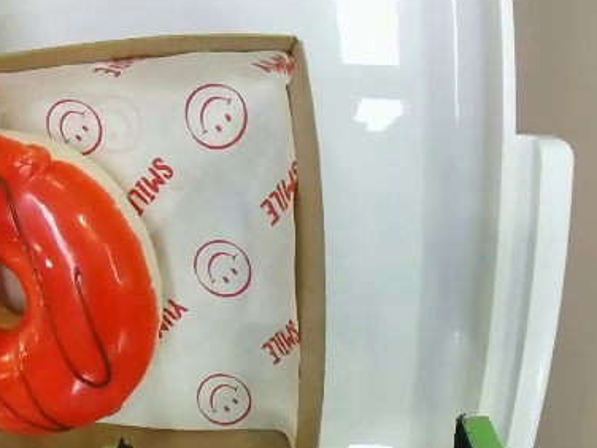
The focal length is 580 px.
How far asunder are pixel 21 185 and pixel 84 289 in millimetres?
33

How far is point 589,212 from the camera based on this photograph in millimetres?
167

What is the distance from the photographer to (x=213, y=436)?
185 mm

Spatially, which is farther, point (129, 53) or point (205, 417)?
point (205, 417)

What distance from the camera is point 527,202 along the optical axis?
0.156 metres

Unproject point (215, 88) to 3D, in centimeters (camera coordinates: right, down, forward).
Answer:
(-2.2, -3.8, 15.5)

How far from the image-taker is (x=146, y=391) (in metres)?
0.183

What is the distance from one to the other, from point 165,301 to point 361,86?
87mm

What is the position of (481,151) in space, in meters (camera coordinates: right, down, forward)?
(0.053, -0.021, 0.162)

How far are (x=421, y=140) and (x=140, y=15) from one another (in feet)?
0.283

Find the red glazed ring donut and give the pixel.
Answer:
(21, 285)

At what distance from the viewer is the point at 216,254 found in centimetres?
17.0

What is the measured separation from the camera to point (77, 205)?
0.466ft

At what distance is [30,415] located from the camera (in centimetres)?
15.5

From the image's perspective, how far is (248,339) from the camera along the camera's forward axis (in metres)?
0.177
